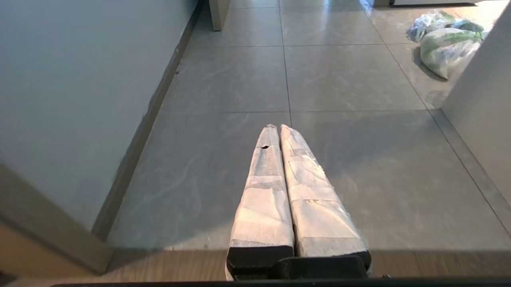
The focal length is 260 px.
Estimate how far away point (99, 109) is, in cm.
77.3
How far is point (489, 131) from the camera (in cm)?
87.8
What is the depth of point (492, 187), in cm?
85.8
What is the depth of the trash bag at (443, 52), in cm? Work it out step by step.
Physical size ≈ 25.5 cm
Edges: (431, 70), (460, 29)
Size in pixels = √((460 - 431)² + (70 - 29)²) = 50 px
Depth = focal length · physical size / size in pixels = 260 · 25.5 / 50 = 132.6 cm
